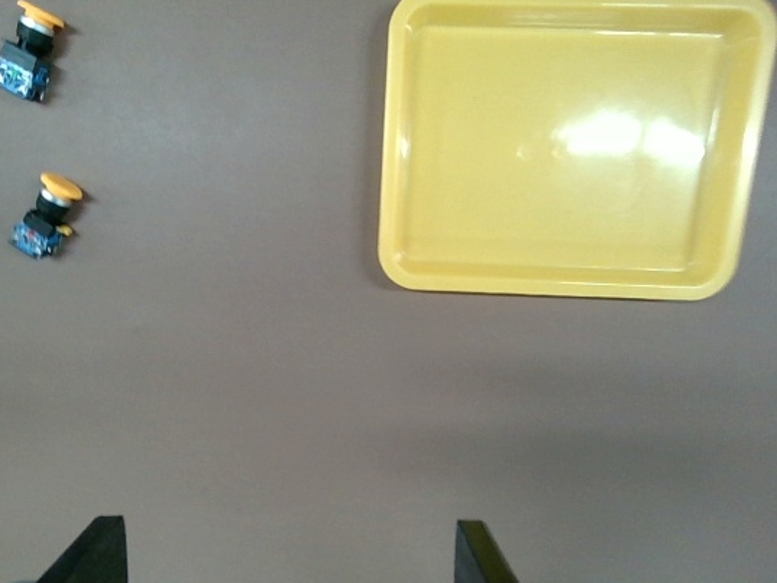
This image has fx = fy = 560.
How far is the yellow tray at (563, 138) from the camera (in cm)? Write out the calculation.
Physical size: about 33.5 cm
Edge pixels: (384, 134), (757, 148)
Apparent size = sqrt((757 - 384)^2 + (148 - 134)^2) = 373 px
Distance = focal length * physical size / apparent size = 560 * 33.5 / 373 = 50.3 cm
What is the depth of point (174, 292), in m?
0.570
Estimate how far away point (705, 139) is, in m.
0.519
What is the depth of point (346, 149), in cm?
53.4
